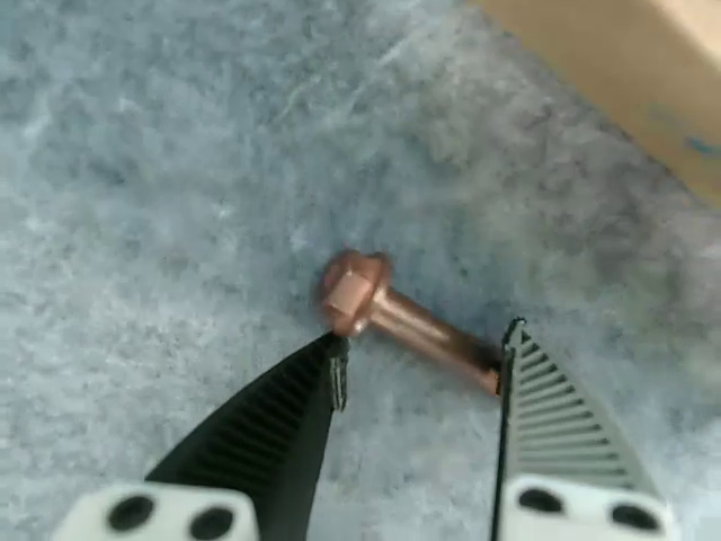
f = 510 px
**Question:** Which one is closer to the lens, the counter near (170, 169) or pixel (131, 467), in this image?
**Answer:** The counter near (170, 169)

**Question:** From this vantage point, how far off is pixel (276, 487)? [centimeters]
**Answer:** 8.4 cm

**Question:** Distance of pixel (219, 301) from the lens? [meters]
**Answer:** 0.130 m

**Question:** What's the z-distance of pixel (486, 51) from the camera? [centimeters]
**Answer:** 11.7 cm

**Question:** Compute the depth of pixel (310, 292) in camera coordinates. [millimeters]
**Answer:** 131 mm

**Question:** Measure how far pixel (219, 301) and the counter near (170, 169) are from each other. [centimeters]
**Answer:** 3.4 cm

